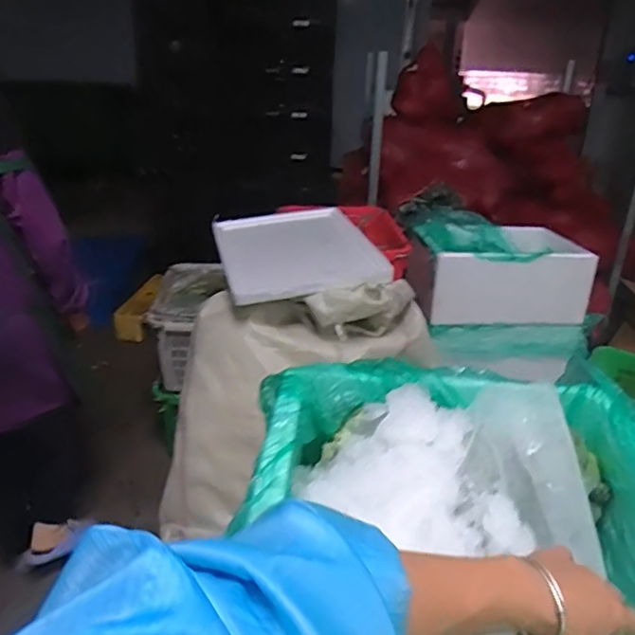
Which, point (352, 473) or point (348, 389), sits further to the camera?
point (348, 389)

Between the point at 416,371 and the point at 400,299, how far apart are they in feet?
2.558

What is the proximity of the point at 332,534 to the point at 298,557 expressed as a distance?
0.103 feet

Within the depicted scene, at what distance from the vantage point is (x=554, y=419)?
667 millimetres

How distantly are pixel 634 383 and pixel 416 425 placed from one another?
2087mm

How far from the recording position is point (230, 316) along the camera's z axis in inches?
59.33

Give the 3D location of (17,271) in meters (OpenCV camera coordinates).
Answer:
(-0.669, -0.102, 1.283)

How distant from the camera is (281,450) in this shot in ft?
1.933

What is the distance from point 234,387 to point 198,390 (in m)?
0.118

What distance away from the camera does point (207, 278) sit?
2109 mm

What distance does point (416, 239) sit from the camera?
2.111m

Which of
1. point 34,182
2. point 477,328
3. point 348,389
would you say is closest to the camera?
point 348,389

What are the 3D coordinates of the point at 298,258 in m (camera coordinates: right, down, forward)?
(-0.050, -0.152, 1.475)

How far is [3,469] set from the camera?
149.4 centimetres

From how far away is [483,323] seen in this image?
192.4cm

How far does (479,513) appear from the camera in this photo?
1.774 feet

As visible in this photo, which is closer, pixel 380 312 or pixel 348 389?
pixel 348 389

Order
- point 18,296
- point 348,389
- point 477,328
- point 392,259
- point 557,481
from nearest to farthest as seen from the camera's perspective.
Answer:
point 557,481
point 348,389
point 18,296
point 392,259
point 477,328

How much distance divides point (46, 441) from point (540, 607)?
1406 mm

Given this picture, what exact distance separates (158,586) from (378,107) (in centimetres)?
233.3

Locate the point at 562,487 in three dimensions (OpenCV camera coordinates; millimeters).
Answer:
(266, 185, 626)

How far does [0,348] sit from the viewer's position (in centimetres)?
152.0

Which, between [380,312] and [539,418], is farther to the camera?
[380,312]
